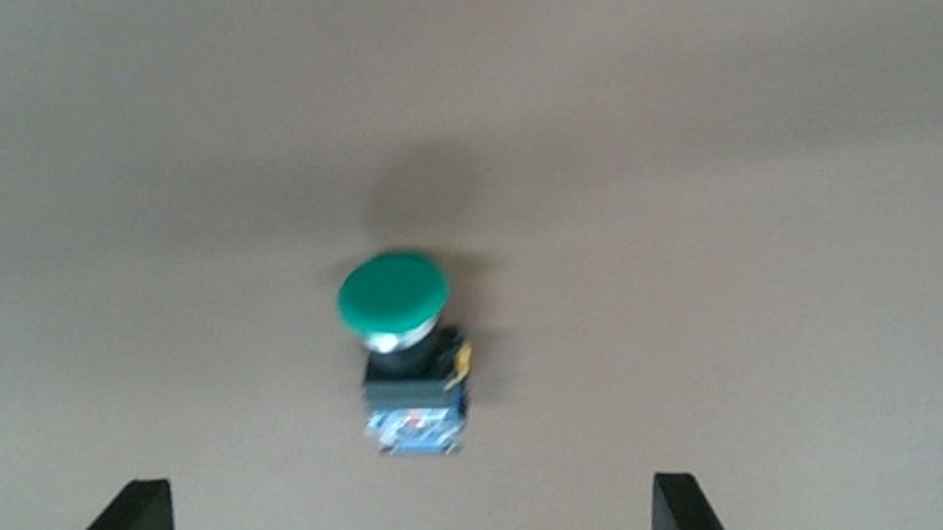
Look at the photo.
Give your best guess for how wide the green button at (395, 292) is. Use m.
0.038
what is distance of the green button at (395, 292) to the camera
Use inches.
11.1
